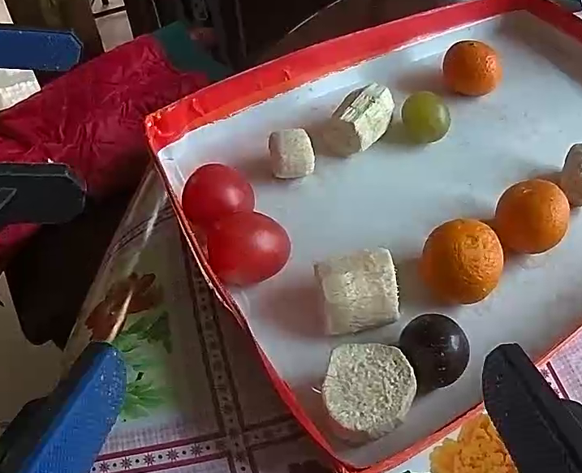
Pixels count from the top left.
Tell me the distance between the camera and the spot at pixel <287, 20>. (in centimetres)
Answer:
126
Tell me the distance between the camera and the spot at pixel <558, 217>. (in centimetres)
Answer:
19
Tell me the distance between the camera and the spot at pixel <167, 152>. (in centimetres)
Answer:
26
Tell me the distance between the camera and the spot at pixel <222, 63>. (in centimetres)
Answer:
71
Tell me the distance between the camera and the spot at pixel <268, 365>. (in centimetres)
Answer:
17
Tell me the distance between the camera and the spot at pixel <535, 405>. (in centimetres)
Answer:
9
